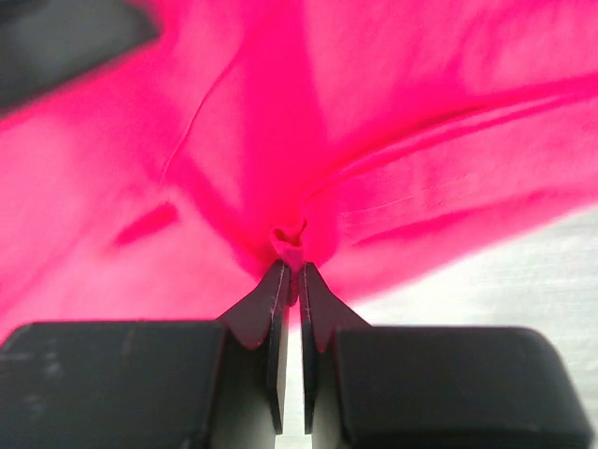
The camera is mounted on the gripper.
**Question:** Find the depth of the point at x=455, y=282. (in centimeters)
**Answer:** 19.6 centimeters

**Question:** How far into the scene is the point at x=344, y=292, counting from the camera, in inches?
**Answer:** 7.6 inches

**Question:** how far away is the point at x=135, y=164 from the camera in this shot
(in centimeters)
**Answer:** 18.2 centimeters

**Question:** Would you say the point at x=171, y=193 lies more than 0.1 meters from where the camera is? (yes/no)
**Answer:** Yes

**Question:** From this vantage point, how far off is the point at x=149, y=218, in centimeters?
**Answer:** 19.3 centimeters

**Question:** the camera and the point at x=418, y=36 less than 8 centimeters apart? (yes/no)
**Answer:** No

